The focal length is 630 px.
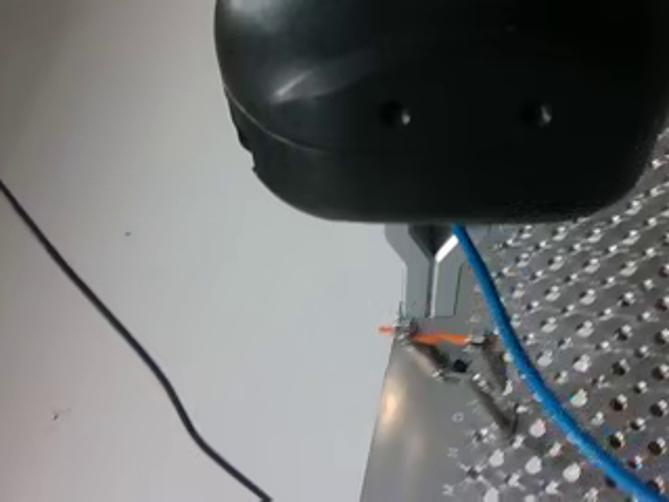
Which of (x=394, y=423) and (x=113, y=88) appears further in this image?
(x=113, y=88)

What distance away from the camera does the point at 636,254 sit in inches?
14.12

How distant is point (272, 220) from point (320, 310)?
8.6 cm

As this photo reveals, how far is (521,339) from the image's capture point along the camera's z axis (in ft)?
1.187

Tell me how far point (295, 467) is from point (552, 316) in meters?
0.177

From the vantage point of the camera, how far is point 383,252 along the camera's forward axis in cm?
42.4

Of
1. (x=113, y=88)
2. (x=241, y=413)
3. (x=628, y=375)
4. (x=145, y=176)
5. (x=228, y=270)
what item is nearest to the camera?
(x=628, y=375)

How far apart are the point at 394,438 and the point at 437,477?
3.4cm

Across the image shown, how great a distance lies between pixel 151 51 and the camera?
1.981ft

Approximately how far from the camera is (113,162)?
1.823 feet

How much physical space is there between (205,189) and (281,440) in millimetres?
211

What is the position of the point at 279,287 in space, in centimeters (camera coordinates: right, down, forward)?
(-3.8, 2.5, 44.2)

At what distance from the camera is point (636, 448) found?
317mm

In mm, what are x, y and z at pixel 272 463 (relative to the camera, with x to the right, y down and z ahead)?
(-38, 130, 389)

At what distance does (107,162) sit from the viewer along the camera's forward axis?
22.00 inches

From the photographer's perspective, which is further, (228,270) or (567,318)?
(228,270)

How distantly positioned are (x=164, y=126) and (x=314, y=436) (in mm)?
303

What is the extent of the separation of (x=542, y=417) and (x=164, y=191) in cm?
33.7

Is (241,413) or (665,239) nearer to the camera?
(665,239)

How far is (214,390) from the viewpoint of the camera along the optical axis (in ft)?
1.397

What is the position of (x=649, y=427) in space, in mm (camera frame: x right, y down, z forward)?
(164, 92, 319)

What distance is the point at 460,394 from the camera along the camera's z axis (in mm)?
361

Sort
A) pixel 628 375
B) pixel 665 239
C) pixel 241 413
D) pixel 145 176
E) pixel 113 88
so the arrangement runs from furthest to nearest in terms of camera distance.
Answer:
1. pixel 113 88
2. pixel 145 176
3. pixel 241 413
4. pixel 665 239
5. pixel 628 375
